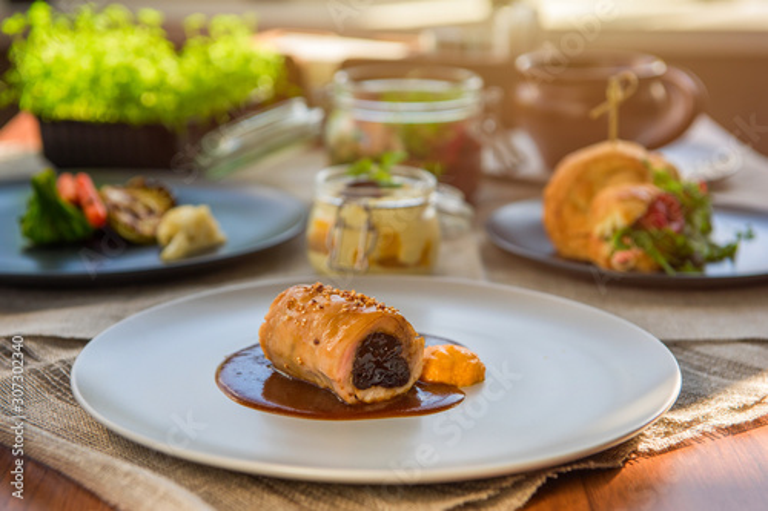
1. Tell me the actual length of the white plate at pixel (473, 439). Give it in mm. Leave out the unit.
288
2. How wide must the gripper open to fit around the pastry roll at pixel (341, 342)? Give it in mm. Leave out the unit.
48
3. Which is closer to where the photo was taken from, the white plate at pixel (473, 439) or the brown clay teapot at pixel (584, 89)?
white plate
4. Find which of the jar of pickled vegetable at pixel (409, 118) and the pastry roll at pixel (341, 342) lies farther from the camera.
jar of pickled vegetable
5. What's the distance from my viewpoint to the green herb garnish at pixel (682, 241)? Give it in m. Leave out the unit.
0.840
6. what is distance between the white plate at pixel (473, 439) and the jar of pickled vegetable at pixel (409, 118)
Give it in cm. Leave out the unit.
37.5
